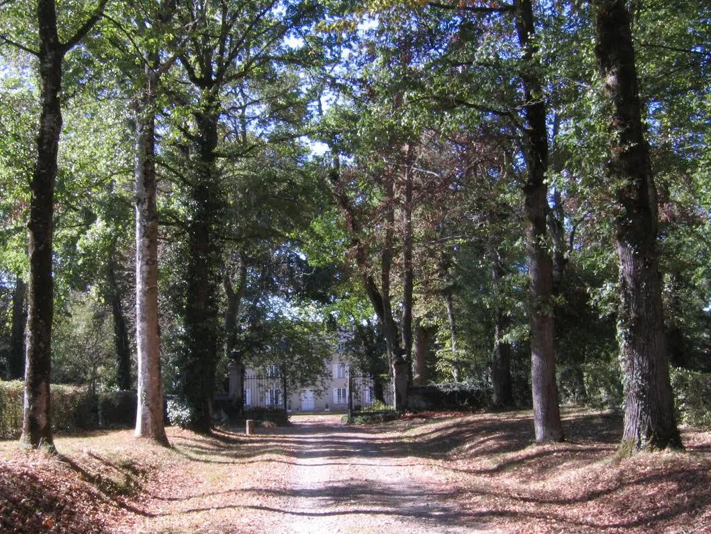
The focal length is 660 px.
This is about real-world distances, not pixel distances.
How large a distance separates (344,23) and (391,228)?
14.3 meters

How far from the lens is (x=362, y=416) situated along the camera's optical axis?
93.1 ft

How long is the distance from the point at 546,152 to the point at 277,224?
915 centimetres

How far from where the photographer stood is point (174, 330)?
20353 mm

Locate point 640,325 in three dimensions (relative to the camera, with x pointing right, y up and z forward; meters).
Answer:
(4.22, -0.87, 9.79)

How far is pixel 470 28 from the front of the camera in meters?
13.6

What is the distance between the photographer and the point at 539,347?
13.7 meters

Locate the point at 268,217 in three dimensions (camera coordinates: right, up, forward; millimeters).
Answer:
(-2598, 1487, 19598)

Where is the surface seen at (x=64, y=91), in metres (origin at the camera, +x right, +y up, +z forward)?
(-6.21, 3.75, 13.91)

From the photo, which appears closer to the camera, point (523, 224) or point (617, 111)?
point (617, 111)

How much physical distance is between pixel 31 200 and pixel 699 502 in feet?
33.6

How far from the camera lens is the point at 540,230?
44.6ft

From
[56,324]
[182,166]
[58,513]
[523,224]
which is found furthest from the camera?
[56,324]

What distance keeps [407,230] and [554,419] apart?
35.2ft

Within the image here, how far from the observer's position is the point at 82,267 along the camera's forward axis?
2055 cm

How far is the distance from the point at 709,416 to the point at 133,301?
25.2m

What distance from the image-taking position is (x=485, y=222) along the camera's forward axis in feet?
65.0

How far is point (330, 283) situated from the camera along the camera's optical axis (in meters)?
33.7

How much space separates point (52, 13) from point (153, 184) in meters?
5.65

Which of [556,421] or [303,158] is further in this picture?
[303,158]

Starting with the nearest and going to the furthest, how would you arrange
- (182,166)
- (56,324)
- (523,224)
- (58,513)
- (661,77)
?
(58,513), (661,77), (523,224), (182,166), (56,324)

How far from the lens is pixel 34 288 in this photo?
9.92m

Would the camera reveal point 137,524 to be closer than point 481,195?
Yes
